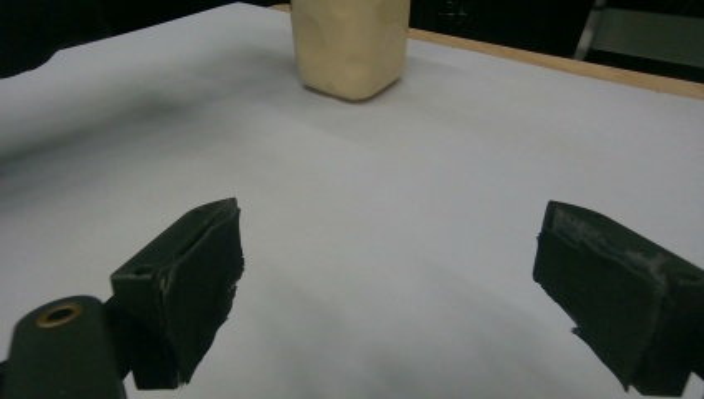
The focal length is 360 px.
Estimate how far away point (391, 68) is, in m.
0.320
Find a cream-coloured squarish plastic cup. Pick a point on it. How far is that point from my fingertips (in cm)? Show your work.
Where the fingertips would meet: pixel (379, 220), depth: about 11.2 cm
Cream-coloured squarish plastic cup: pixel (351, 32), depth: about 27.4 cm
Ahead = object depth - fingertip depth = 27.4 - 11.2 = 16.2 cm
Right of the fingertips: about -0.9 cm
Down from the fingertips: about -13.3 cm
Total distance = sqrt(ahead^2 + right^2 + down^2) = sqrt(16.2^2 + (-0.9)^2 + (-13.3)^2) = 21.0 cm
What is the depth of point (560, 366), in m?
0.145
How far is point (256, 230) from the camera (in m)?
0.208
